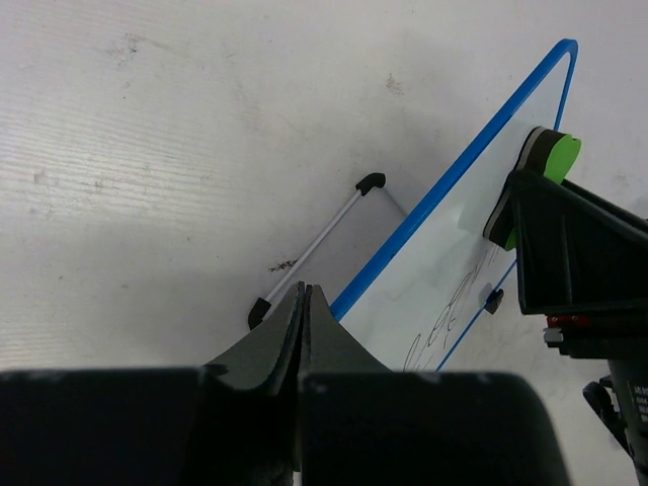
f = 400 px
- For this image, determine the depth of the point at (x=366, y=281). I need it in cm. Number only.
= 15.5
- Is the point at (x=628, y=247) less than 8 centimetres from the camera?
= nope
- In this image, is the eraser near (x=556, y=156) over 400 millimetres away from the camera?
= nope
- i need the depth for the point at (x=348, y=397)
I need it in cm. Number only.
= 3.1
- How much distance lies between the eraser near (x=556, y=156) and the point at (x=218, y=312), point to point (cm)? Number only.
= 22.9
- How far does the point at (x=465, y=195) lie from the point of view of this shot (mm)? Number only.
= 189
